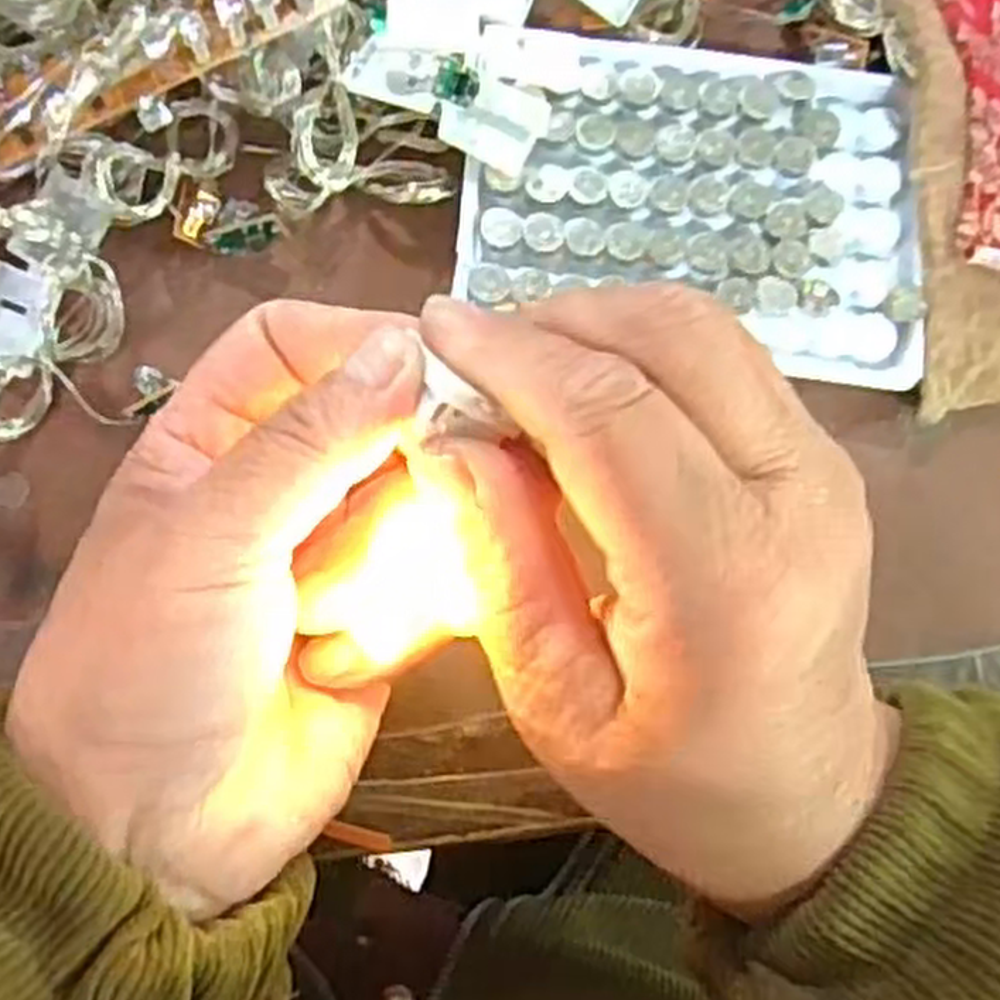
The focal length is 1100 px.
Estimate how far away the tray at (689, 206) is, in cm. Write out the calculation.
Endpoints: (461, 176), (919, 244)
Real size ≈ 12.9 cm
Apparent size = √((919 − 461)² + (244 − 176)²) = 463 px
Distance from the camera = focal length × real size / apparent size = 1100 × 12.9 / 463 = 30.6 cm
